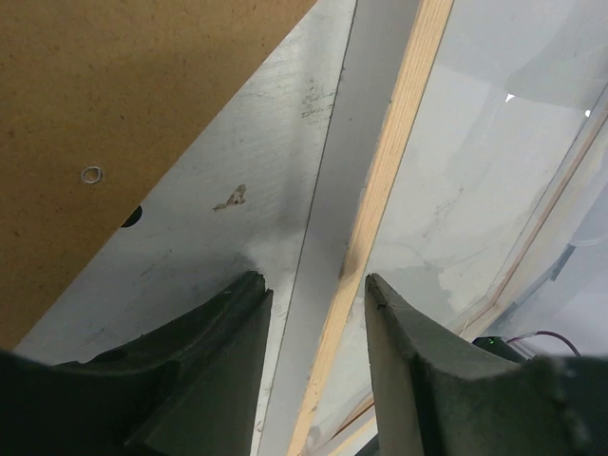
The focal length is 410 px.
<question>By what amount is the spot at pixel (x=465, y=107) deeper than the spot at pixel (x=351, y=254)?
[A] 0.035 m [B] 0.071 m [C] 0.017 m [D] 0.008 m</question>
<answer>[A] 0.035 m</answer>
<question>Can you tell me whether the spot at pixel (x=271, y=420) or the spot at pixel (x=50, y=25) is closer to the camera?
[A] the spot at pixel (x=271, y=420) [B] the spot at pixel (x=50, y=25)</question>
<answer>[B] the spot at pixel (x=50, y=25)</answer>
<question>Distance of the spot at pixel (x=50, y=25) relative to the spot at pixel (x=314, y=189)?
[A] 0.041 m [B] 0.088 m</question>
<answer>[B] 0.088 m</answer>
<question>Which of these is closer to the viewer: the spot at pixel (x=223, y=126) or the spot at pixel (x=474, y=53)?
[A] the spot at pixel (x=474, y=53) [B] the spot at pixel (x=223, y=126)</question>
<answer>[B] the spot at pixel (x=223, y=126)</answer>
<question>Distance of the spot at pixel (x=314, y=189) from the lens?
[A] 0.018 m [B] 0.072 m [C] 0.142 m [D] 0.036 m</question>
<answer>[C] 0.142 m</answer>
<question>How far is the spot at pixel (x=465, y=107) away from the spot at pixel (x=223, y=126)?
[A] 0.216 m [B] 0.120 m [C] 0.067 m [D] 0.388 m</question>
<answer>[B] 0.120 m</answer>
